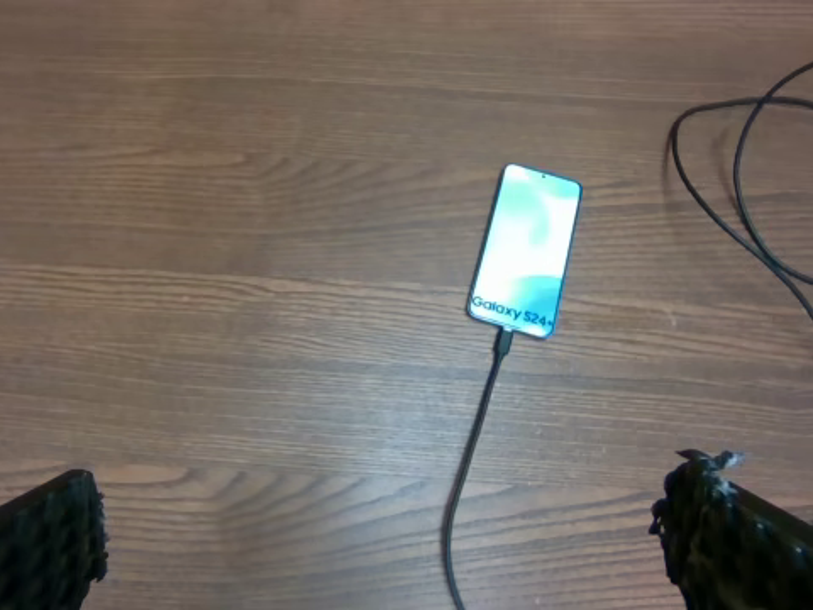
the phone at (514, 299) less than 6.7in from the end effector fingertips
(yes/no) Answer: No.
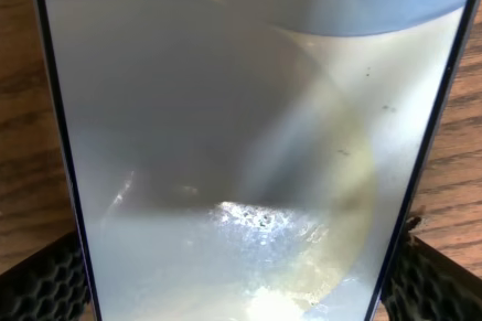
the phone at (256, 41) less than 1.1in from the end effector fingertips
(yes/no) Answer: No.
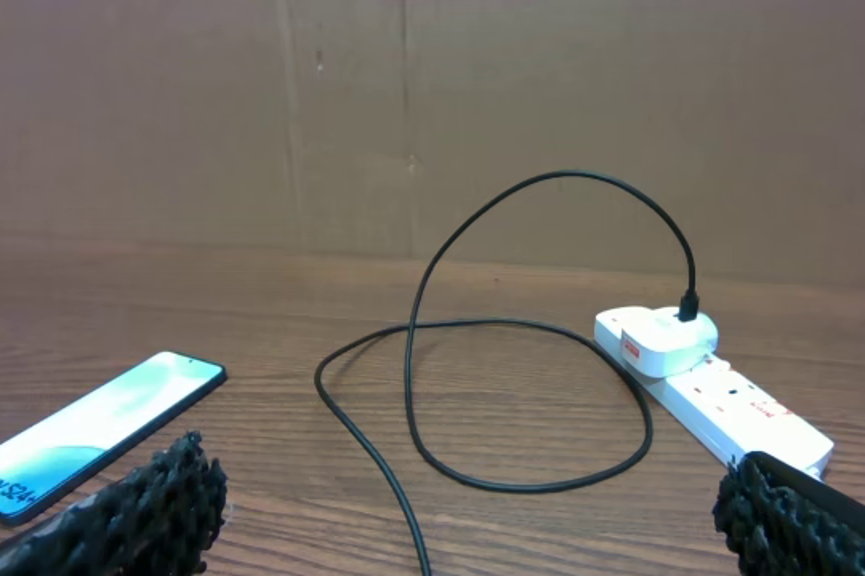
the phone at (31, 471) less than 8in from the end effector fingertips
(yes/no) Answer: No.
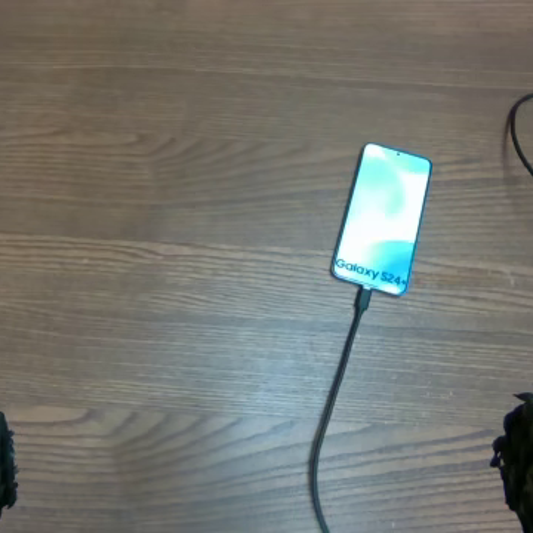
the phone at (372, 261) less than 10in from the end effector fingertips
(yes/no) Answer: No.
